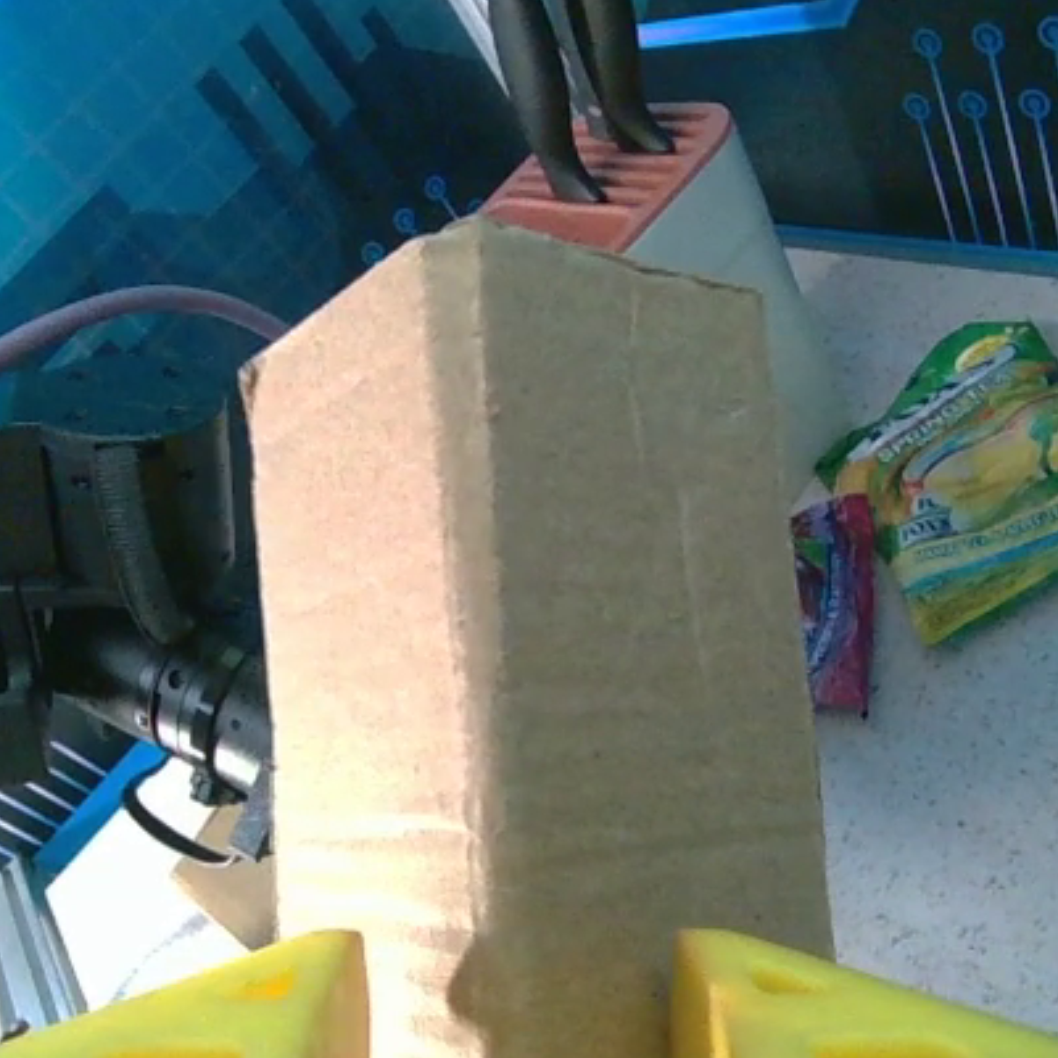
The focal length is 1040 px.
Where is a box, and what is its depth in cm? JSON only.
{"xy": [536, 653], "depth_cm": 9.3}
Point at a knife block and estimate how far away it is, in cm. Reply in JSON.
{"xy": [684, 212], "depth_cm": 46.6}
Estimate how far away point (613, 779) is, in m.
0.097
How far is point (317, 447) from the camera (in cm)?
11.1
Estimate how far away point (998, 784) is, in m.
0.431
